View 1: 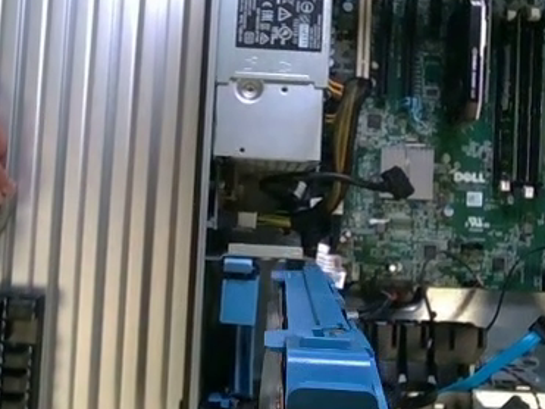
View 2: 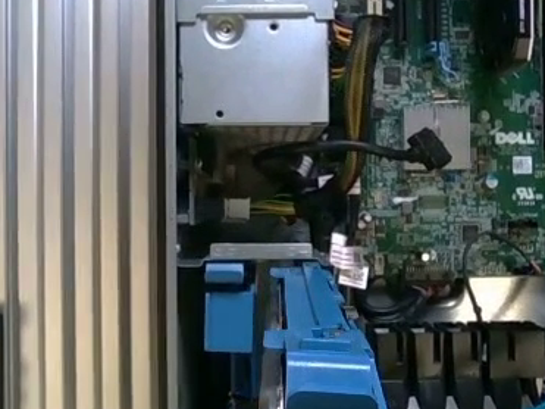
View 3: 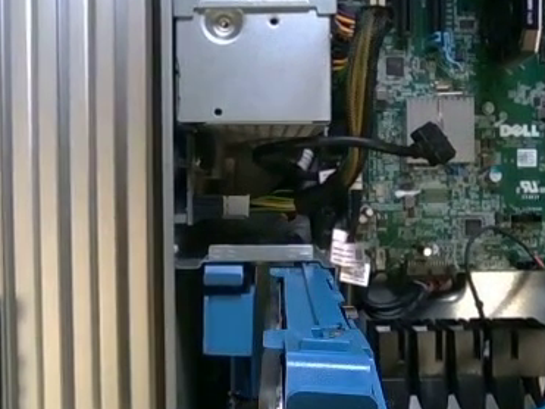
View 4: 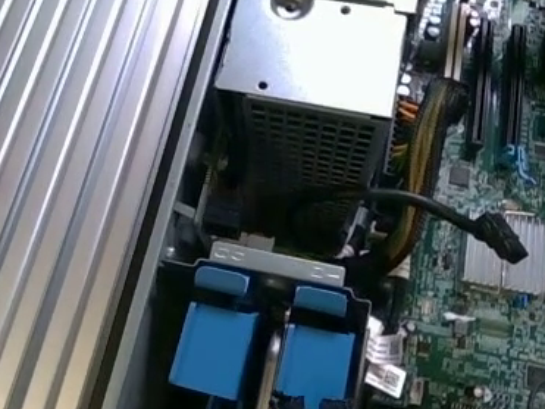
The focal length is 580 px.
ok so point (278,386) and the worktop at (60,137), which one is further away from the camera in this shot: the worktop at (60,137)
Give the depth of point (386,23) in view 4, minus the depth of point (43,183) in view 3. -0.195 meters
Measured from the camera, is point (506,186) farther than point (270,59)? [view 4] yes
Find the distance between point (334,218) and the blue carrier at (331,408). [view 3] 0.240 meters
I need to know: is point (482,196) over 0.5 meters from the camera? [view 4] no
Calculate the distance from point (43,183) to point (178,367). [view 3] 0.220 meters
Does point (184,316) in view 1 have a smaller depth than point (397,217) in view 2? no
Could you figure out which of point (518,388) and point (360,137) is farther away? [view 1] point (360,137)
